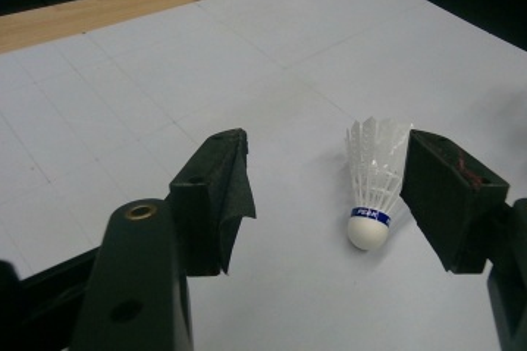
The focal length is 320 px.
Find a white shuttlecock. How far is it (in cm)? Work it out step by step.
Pixel: (378, 138)
Endpoints: (359, 247), (381, 121)
Apparent span = √((381 - 359)² + (247 - 121)²) = 128 px
True span ≈ 8.0 cm
Depth = focal length · true span / apparent span = 320 · 8.0 / 128 = 20.0 cm
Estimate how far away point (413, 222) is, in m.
0.228
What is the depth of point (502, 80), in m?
0.359
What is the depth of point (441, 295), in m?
0.198
